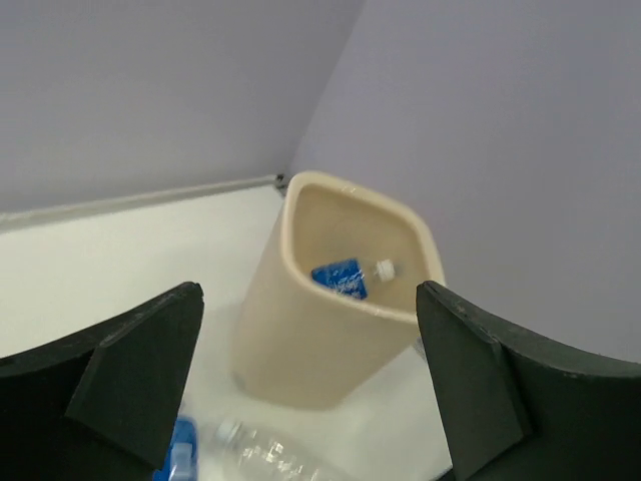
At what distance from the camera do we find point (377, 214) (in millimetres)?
538

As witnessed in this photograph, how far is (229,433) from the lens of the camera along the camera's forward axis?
1.504ft

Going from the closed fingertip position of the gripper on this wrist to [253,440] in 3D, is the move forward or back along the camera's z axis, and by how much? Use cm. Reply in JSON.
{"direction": "forward", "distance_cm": 31.5}

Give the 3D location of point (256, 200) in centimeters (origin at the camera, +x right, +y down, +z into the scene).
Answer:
(-14.2, -9.7, 83.7)

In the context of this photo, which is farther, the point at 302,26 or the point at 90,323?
the point at 302,26

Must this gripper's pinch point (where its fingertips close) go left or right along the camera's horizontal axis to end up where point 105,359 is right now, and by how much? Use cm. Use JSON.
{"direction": "left", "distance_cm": 4.2}

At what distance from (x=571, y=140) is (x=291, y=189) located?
0.394m

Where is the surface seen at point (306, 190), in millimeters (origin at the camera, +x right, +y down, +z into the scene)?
(-21, -70, 500)

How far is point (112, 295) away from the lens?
0.559 m

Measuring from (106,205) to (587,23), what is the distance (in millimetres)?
757

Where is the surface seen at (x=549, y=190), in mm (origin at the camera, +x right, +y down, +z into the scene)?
(332, -81, 571)

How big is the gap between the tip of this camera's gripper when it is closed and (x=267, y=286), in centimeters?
28.7

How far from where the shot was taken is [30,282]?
0.524 meters

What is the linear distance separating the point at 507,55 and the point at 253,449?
63.2cm

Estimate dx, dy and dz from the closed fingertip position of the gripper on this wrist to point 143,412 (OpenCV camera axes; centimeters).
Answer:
(-4.2, 2.8, -4.6)

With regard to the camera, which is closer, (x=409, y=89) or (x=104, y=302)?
(x=104, y=302)

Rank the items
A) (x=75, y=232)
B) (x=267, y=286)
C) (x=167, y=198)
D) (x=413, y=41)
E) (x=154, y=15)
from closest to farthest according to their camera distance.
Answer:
(x=267, y=286) < (x=154, y=15) < (x=75, y=232) < (x=413, y=41) < (x=167, y=198)

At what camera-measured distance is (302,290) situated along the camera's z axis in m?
0.374

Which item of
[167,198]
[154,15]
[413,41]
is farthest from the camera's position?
[167,198]

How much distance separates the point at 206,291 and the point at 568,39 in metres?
0.627

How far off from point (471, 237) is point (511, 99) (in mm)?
226

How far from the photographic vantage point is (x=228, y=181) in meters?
0.843

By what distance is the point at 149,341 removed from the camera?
10.7 cm

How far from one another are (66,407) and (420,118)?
698mm

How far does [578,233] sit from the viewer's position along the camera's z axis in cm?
55.8

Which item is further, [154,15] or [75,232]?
[75,232]

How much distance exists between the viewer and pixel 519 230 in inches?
24.15
